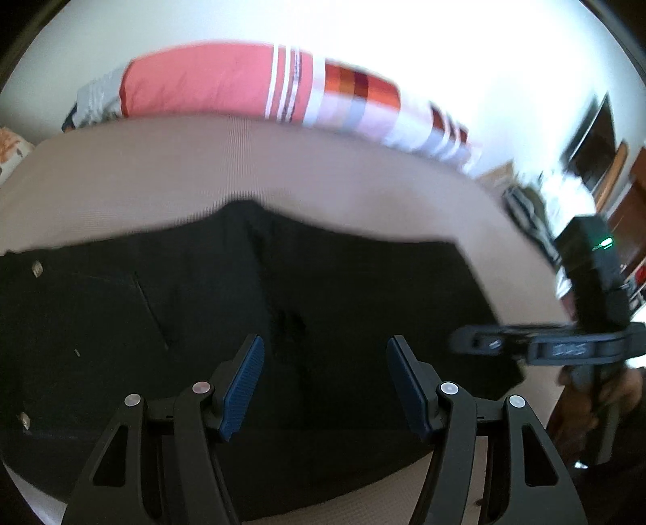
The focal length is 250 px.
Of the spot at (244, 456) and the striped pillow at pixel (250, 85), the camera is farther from the striped pillow at pixel (250, 85).
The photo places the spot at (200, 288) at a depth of 163 mm.
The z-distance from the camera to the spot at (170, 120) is 315 mm.
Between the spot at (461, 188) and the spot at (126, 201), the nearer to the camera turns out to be the spot at (126, 201).
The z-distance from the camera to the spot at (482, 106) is 525 mm.
